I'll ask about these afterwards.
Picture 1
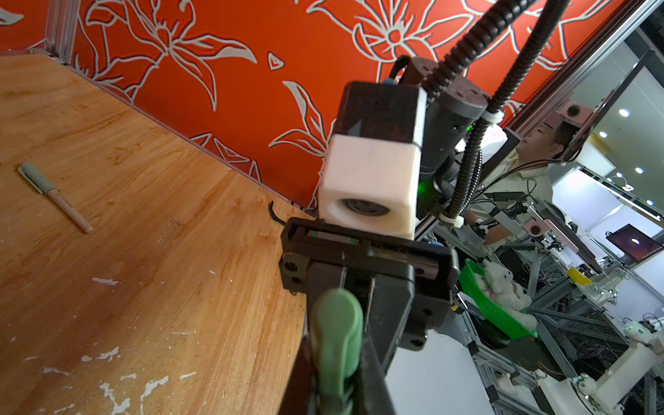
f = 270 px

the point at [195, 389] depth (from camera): 34 cm.
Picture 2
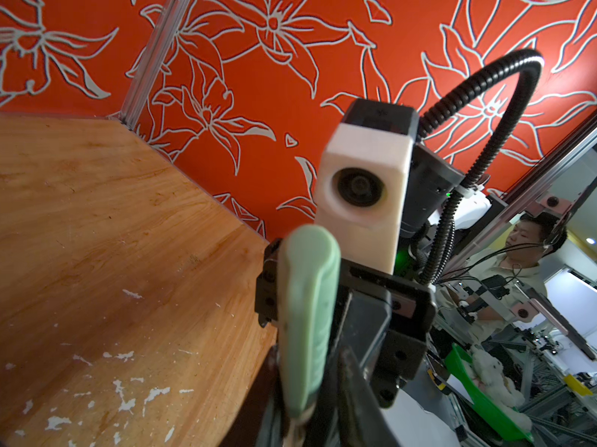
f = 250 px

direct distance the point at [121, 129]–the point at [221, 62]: 33 cm.
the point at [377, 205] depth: 13 cm.
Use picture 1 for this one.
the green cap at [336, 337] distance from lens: 7 cm.
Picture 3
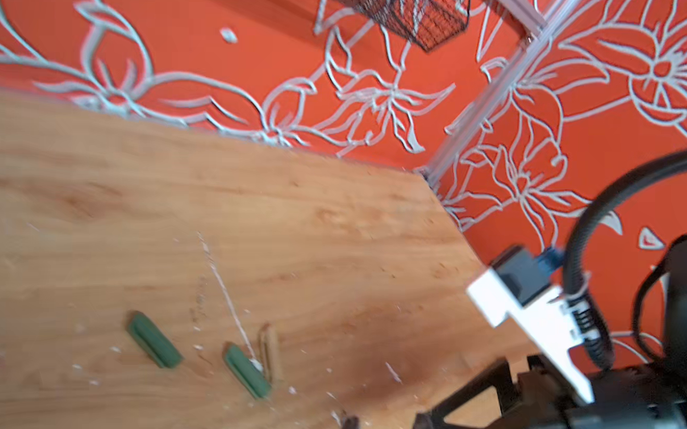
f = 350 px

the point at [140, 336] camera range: 33 cm.
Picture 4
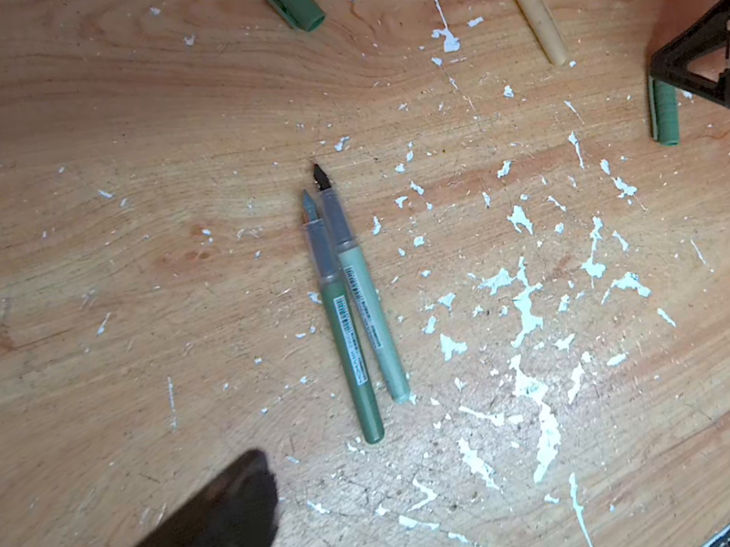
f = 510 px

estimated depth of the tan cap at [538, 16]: 28 cm.
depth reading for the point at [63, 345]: 27 cm.
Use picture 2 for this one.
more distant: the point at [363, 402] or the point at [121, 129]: The point at [121, 129].
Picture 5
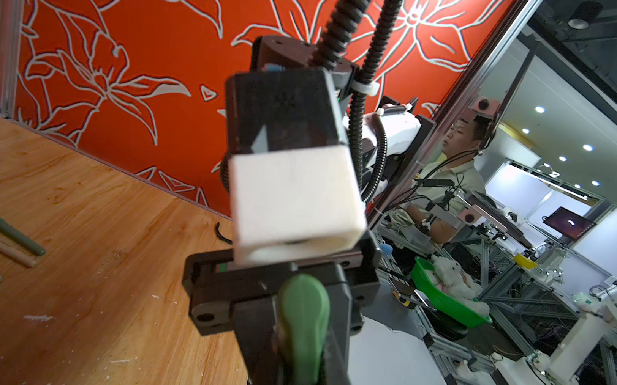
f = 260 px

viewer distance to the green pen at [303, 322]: 7 cm.
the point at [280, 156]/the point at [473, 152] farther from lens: The point at [473, 152].
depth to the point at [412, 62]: 66 cm.
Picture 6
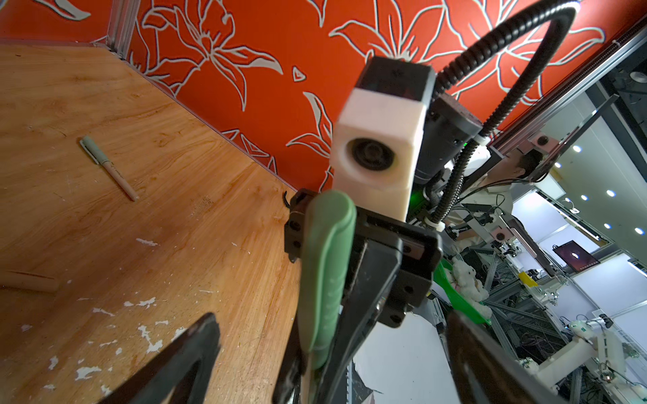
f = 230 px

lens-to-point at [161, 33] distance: 62 cm.
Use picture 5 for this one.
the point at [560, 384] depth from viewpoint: 70 cm.
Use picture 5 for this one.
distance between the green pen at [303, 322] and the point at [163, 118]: 73 cm.
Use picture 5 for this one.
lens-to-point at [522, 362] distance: 76 cm.
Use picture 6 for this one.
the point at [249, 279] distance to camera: 43 cm.
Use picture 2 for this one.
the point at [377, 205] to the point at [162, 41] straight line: 84 cm.
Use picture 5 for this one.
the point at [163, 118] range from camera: 66 cm.
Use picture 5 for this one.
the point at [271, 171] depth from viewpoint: 7 cm.
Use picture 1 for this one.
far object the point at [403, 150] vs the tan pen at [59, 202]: The tan pen at [59, 202].
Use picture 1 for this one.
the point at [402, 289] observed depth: 15 cm.
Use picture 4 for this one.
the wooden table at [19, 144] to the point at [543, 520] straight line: 31 cm.
